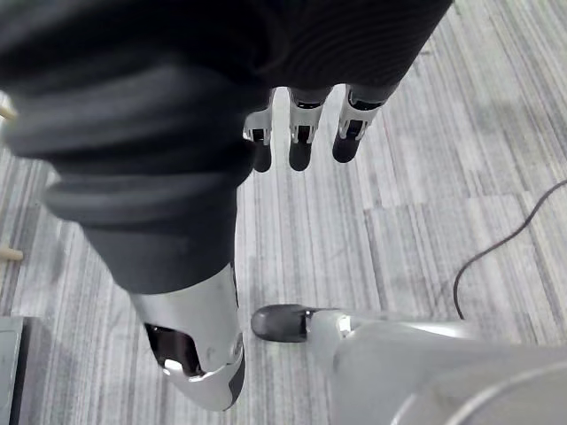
Please give distance of the point at (322, 191) from the point at (472, 194). In inches, please. Answer in a sentence.

The point at (322, 191) and the point at (472, 194) sit about 12.9 inches from each other.

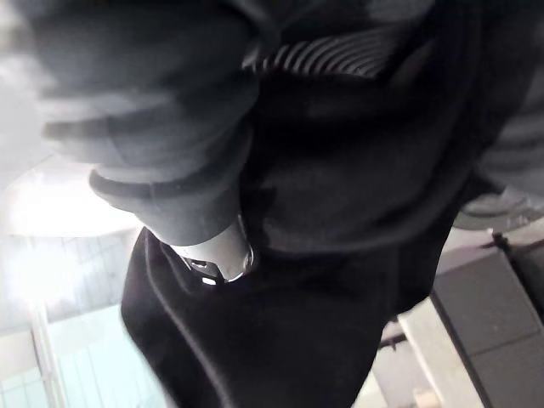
Please give distance of the point at (425, 19) from the point at (212, 129). In inches, please. Answer in a sentence.

The point at (425, 19) and the point at (212, 129) sit about 3.6 inches from each other.

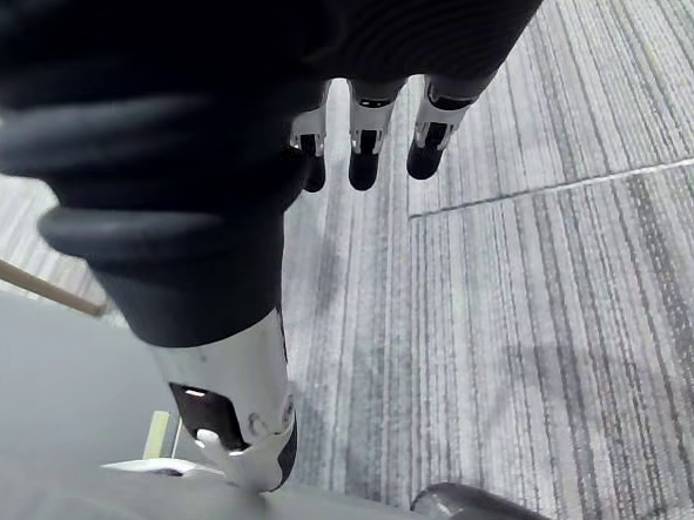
Please give distance of the point at (315, 485) from the point at (211, 399). In inches, please. Answer in a sentence.

The point at (315, 485) and the point at (211, 399) sit about 12.5 inches from each other.

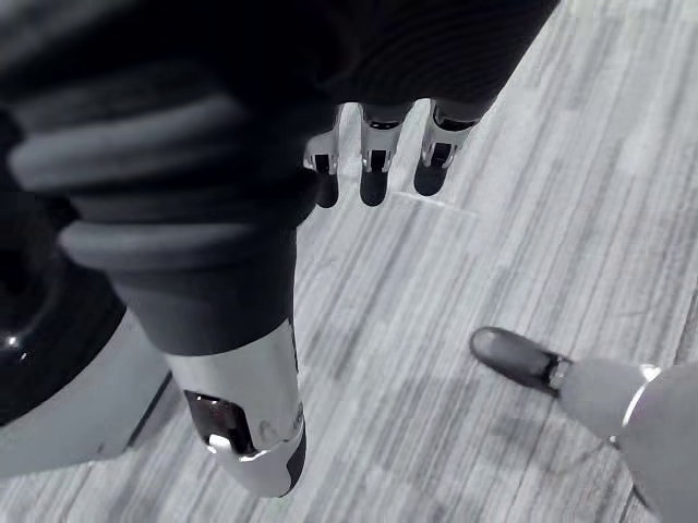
Please give distance of the point at (316, 160) from the point at (558, 303). In inches, please. Answer in a sentence.

The point at (316, 160) and the point at (558, 303) sit about 21.9 inches from each other.

